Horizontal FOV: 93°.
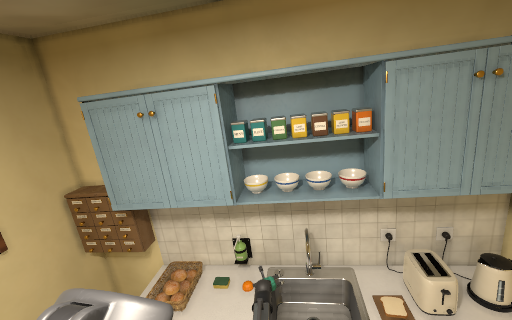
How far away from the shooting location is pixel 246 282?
1.481 metres

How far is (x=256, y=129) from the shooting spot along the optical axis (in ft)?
3.840

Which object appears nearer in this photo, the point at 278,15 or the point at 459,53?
the point at 459,53

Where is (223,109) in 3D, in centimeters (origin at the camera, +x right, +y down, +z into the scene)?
(-15.2, -23.6, 114.6)

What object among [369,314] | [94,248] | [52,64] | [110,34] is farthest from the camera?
[94,248]

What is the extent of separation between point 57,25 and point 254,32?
103.9 centimetres

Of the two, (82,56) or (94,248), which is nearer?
(82,56)

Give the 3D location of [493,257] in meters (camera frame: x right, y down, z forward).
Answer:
(1.125, 0.462, 1.162)

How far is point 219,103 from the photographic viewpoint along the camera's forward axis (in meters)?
1.108

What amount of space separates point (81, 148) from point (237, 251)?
1224 mm

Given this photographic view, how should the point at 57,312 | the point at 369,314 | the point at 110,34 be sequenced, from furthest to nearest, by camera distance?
the point at 110,34 → the point at 369,314 → the point at 57,312

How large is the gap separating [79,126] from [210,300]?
53.30 inches

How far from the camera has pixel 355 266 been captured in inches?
60.83

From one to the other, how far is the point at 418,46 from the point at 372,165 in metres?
0.604

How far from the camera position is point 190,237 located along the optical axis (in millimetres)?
1685

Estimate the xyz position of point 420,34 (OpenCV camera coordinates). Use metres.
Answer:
(0.773, -0.590, 1.153)

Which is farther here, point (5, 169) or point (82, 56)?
point (82, 56)

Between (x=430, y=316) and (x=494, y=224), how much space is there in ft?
2.111

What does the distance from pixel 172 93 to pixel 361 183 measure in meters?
0.995

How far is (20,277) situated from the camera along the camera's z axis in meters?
1.304

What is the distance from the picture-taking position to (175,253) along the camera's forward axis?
1745 millimetres

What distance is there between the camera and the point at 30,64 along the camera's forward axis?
143.4 cm

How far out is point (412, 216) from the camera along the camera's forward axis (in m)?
1.407
